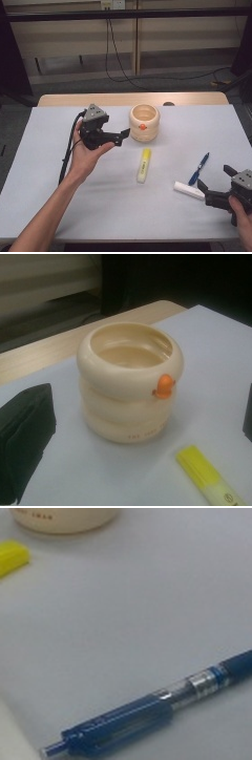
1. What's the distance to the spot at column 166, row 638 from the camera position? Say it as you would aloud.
twenty-three centimetres
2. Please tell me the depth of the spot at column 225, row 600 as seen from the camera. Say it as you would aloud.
twenty-five centimetres
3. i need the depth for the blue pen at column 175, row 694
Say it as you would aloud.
nineteen centimetres
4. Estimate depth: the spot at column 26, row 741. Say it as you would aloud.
sixteen centimetres
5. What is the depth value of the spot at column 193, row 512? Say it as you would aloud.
thirty-six centimetres
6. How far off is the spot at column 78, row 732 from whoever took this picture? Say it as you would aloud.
seventeen centimetres
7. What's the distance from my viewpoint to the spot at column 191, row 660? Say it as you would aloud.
twenty-one centimetres
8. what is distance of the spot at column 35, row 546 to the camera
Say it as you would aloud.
thirty-one centimetres
